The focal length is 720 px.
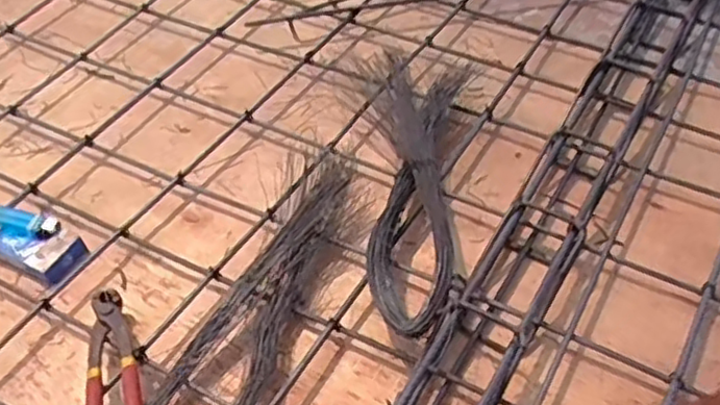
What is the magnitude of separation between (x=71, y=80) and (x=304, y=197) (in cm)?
46.4

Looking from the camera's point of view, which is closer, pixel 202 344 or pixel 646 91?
pixel 202 344

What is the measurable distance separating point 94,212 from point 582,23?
747 mm

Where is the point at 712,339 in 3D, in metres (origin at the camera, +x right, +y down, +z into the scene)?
(0.344, 0.134, 0.684)

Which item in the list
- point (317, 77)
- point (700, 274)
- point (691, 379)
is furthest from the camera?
point (317, 77)

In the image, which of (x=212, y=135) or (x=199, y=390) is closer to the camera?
(x=199, y=390)

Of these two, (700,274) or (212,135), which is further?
(212,135)

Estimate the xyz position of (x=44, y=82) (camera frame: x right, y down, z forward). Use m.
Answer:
(-0.451, -0.171, 1.046)

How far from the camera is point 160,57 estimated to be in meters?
1.072

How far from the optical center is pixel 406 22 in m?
1.072

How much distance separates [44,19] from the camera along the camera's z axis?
1.145 meters

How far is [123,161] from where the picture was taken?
91.9 cm

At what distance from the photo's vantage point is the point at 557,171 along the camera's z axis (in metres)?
0.858

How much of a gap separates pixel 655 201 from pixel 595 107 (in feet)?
0.542

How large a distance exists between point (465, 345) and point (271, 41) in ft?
1.910

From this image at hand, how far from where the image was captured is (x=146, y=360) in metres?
0.696

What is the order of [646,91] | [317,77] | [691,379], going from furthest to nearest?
1. [317,77]
2. [646,91]
3. [691,379]

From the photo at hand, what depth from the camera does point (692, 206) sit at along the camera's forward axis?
0.809 metres

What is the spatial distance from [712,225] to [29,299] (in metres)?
0.760

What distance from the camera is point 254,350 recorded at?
0.703 metres

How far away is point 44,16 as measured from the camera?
3.782 ft

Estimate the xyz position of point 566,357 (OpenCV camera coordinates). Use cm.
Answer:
(20.0, 15.0, 68.1)

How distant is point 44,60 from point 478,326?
771 millimetres
